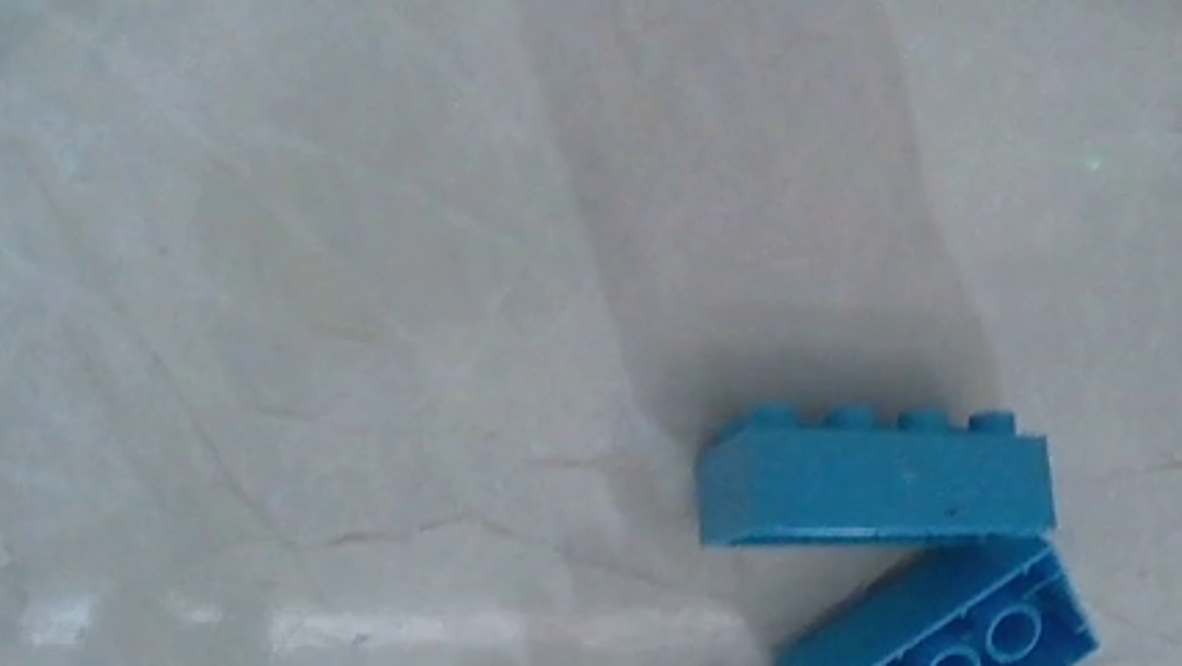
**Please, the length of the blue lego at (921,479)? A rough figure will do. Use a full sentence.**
Tip to tip, the blue lego at (921,479) measures about 3 inches.

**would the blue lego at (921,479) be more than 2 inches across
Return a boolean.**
false

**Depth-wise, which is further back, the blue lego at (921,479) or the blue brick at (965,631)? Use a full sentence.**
When the blue lego at (921,479) and the blue brick at (965,631) are compared by camera distance, the farther is the blue brick.

